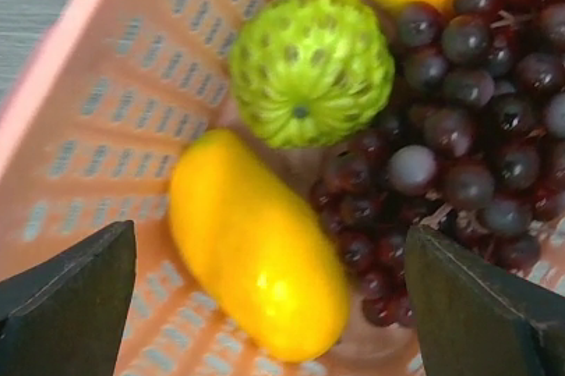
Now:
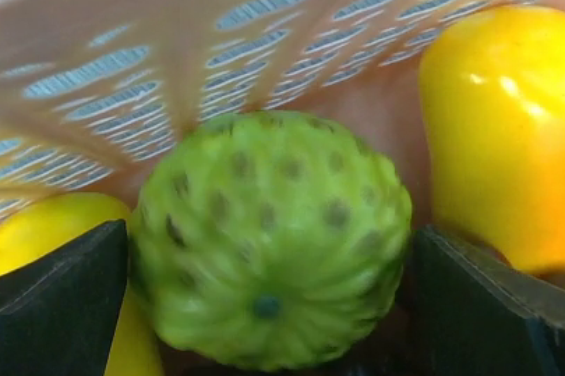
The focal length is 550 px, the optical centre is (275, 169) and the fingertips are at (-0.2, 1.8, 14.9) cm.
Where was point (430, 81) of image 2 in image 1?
out of view
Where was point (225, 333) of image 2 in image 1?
[292, 132]
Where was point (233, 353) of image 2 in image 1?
[305, 140]
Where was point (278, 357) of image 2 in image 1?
[332, 132]
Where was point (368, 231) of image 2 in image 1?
[314, 51]
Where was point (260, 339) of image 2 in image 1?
[312, 128]
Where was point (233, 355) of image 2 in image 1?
[307, 141]
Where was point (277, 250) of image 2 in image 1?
[279, 84]
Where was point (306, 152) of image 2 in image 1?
[269, 26]
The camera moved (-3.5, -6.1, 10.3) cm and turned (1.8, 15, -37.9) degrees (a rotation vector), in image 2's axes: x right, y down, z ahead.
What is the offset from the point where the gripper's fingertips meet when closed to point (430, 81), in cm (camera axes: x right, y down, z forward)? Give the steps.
In image 1: out of view, so can't triangulate
Depth by eye ≈ 16.2 cm
Right of the camera = (x - centre x) * depth / focal length = (430 - 275) * 16.2 / 550 = 4.6 cm
Down from the camera = (y - centre y) * depth / focal length = (81 - 169) * 16.2 / 550 = -2.6 cm
From the fingertips = (right, down, depth) - fingertips = (4.6, -2.6, 16.2) - (-0.2, 1.8, 14.9) = (4.8, -4.4, 1.3) cm
Between the fingers? no
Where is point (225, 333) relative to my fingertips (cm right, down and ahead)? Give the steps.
In image 1: (292, 132)
Lens distortion: small
Without the rotation = (292, 132) rotated by (-1.8, -15, 37.9) degrees = (171, 119)
Disparity in y = 119 - 333 = -214 px
Pixels from centre = 119 - 169 = -50 px
Depth = (focal length * move down - pixels from centre * move ahead) / disparity = (550 * (-6.1) - (-50) * 10.3) / (-214) = (-3355 - (-515)) / (-214) = -2840 / (-214) = 13.3 cm
Right of the camera = (x - centre x) * depth / focal length = (225 - 275) * 13.3 / 550 = -1.2 cm
Down from the camera = (y - centre y) * depth / focal length = (333 - 169) * 13.3 / 550 = 4.0 cm
From the fingertips = (right, down, depth) - fingertips = (-1.2, 4.0, 13.3) - (-0.2, 1.8, 14.9) = (-1.0, 2.2, -1.6) cm
Between the fingers? maybe
